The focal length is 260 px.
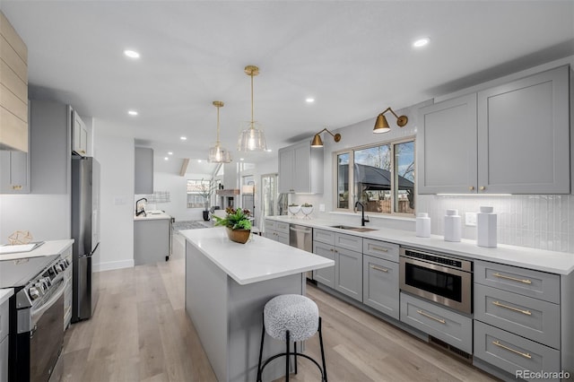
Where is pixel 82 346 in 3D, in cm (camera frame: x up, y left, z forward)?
(-139, 182, 230)

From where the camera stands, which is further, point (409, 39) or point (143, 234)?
point (143, 234)

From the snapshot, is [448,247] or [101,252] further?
[101,252]

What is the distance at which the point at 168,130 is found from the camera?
14.3 ft

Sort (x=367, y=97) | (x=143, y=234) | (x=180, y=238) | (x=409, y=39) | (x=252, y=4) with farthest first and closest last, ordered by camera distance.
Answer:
(x=180, y=238) > (x=143, y=234) > (x=367, y=97) > (x=409, y=39) > (x=252, y=4)

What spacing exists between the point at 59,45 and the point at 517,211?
391 centimetres

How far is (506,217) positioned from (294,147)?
3.23m

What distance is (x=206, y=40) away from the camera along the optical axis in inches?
70.2

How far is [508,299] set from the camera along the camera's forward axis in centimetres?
185

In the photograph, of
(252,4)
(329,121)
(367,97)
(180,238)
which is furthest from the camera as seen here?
(180,238)

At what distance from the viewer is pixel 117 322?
2.75 meters

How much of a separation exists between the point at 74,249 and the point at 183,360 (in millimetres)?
1662

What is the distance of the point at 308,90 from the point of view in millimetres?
2672

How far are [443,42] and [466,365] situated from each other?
8.16 ft

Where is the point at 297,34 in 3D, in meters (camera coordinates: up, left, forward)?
(1.04, -0.07, 1.72)

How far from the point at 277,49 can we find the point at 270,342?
216cm

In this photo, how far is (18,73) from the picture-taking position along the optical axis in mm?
1599

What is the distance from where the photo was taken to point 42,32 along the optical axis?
170cm

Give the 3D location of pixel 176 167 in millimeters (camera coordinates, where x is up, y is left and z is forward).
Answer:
(1079, 5030, 11711)

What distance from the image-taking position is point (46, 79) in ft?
7.86

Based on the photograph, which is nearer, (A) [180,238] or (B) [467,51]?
(B) [467,51]

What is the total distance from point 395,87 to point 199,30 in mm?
1907

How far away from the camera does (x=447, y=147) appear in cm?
253
